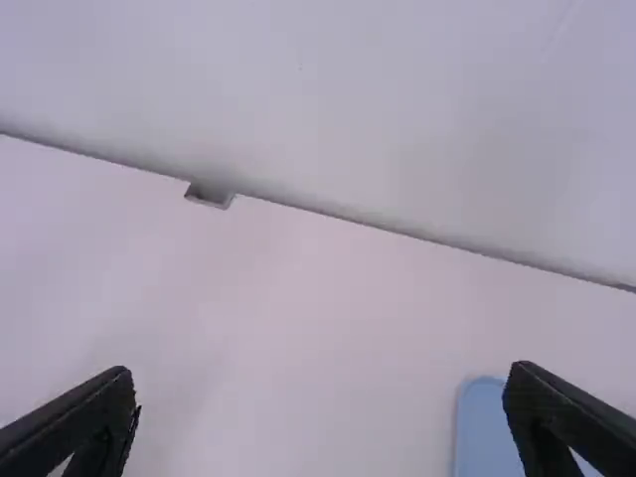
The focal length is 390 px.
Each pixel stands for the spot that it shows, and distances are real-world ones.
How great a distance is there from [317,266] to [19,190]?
0.412 meters

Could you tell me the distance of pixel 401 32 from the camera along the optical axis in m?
0.332

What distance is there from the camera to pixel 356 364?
0.422m

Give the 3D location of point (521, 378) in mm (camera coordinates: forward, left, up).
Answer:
(87, -46, -30)

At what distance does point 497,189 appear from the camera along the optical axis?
44.6cm

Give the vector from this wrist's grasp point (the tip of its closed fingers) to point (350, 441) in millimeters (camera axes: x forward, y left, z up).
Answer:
(286, -30, -160)

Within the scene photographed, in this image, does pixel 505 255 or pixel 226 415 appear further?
pixel 505 255

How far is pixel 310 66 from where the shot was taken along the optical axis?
38.0 centimetres

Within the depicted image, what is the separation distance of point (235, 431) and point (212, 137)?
0.344 metres

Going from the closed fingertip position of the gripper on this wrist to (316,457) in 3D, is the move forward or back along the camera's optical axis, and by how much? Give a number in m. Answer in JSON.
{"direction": "forward", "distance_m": 0.276}

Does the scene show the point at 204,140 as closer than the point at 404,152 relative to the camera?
No

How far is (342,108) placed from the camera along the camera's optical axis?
1.349ft

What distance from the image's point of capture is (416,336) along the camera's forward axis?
0.444m

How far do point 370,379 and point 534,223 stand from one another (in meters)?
0.274

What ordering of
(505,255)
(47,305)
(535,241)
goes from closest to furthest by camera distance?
(47,305)
(535,241)
(505,255)

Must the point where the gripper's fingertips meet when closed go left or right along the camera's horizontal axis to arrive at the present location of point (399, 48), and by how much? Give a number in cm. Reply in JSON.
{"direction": "right", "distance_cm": 7.1}

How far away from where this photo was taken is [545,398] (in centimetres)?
7.8

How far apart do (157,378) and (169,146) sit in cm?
30.3

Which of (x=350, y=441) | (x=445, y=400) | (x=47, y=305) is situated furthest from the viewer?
(x=47, y=305)

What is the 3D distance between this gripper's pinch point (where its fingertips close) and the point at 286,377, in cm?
33.4

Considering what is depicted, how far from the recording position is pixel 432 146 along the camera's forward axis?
42.2 cm

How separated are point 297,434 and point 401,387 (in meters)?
0.119

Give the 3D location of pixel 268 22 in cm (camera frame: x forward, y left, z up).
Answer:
(35.4, 4.6, 20.2)

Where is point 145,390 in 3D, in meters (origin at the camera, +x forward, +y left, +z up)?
(0.393, 0.176, -0.149)

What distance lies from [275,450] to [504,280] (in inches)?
13.30

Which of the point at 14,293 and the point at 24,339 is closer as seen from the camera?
the point at 24,339

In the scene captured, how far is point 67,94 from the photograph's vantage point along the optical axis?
0.499 m
